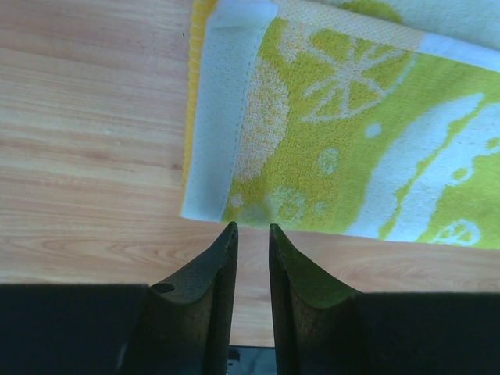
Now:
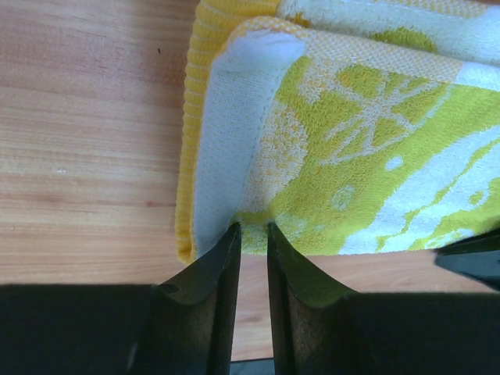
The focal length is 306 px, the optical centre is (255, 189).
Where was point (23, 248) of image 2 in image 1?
[76, 200]
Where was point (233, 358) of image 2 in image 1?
[249, 343]
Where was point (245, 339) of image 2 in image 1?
[261, 321]
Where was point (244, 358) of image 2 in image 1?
[260, 344]
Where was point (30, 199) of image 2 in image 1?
[85, 155]
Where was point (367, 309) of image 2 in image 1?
on the gripper
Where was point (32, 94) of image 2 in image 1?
[93, 67]
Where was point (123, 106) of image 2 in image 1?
[156, 79]
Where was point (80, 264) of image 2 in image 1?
[118, 220]
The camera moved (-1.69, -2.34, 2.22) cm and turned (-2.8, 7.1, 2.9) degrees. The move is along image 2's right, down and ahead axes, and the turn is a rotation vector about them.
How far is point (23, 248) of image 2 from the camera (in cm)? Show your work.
In image 1: (76, 200)
Lens distortion: small
Without the rotation = (76, 200) rotated by (2.8, -7.1, -2.9) degrees = (22, 196)
Shift in y = 196 - 248 = -52 px
Pixels from centre = 196 - 189 = 7 px
Depth = (focal length * move down - pixels from centre * move ahead) / shift = (306 * (-2.34) - 7 * 2.22) / (-52) = (-716.04 - 15.54) / (-52) = -731.58 / (-52) = 14.1 cm
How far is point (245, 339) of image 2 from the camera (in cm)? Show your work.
In image 1: (261, 321)
Lens distortion: small
Without the rotation = (261, 321) rotated by (2.8, -7.1, -2.9) degrees = (229, 305)
Shift in y = 305 - 339 = -34 px
Pixels from centre = 305 - 189 = 116 px
Depth = (focal length * move down - pixels from centre * move ahead) / shift = (306 * (-2.34) - 116 * 2.22) / (-34) = (-716.04 - 257.52) / (-34) = -973.56 / (-34) = 28.6 cm
